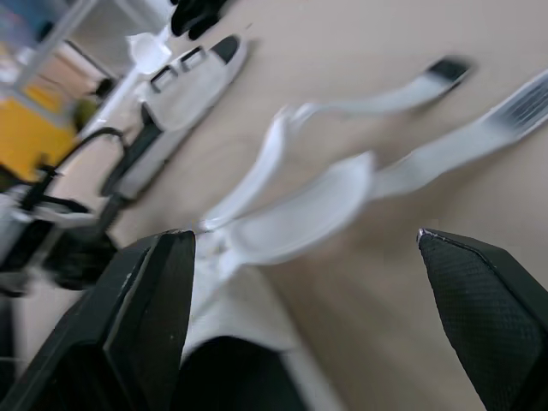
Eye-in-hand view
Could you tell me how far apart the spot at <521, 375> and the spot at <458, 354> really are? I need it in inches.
0.8 inches

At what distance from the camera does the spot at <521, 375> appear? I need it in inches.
2.4 inches

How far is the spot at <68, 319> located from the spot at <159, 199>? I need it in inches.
13.0 inches

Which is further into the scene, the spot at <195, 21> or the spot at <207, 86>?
The spot at <195, 21>

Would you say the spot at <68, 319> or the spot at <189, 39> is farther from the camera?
The spot at <189, 39>

